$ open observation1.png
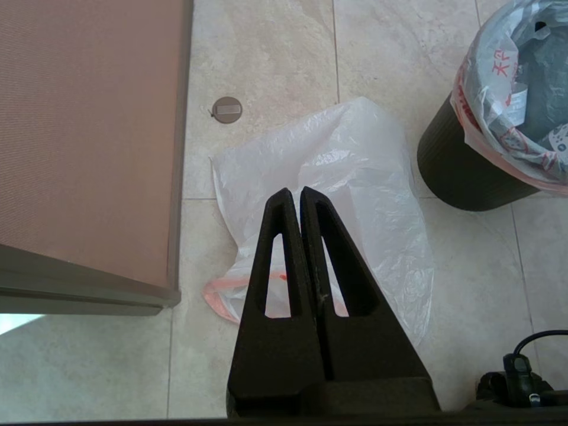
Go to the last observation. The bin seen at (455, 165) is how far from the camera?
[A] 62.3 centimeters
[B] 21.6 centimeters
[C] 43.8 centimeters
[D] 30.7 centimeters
[A] 62.3 centimeters

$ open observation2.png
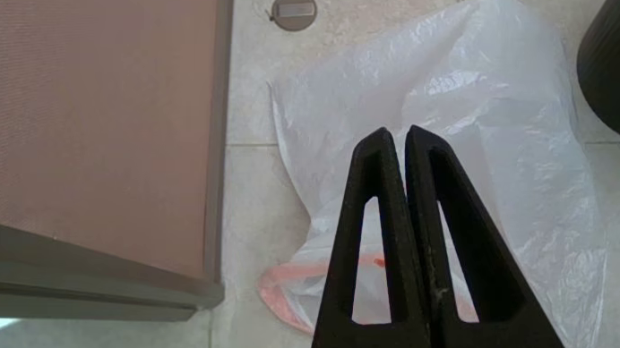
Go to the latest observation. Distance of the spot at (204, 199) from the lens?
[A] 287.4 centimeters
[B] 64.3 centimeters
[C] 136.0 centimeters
[B] 64.3 centimeters

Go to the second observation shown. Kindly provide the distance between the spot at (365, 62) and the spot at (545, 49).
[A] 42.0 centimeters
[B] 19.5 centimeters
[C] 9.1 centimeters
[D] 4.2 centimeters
[B] 19.5 centimeters

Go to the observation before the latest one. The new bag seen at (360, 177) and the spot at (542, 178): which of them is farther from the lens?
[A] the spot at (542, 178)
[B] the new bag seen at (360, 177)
[B] the new bag seen at (360, 177)

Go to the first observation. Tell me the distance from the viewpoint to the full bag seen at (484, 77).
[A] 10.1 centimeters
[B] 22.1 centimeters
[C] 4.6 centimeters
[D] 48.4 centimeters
[D] 48.4 centimeters

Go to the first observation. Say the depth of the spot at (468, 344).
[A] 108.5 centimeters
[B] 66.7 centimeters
[B] 66.7 centimeters

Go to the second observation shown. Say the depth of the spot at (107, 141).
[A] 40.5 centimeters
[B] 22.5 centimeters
[A] 40.5 centimeters

